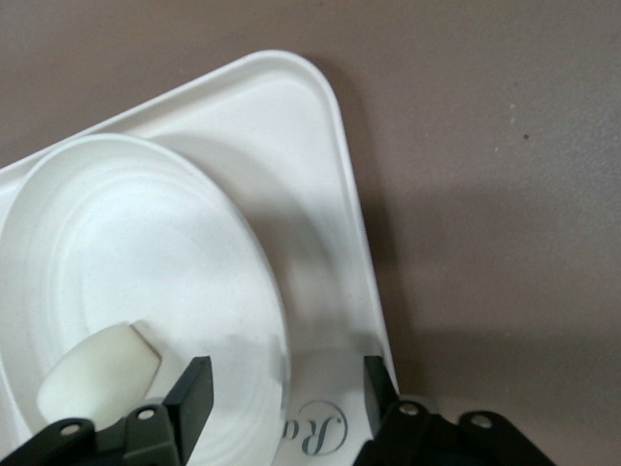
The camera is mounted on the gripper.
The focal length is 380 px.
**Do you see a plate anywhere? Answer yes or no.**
yes

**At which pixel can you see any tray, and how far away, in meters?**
column 291, row 126, 0.162 metres

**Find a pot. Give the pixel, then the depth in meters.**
I don't see the pot anywhere in the frame.

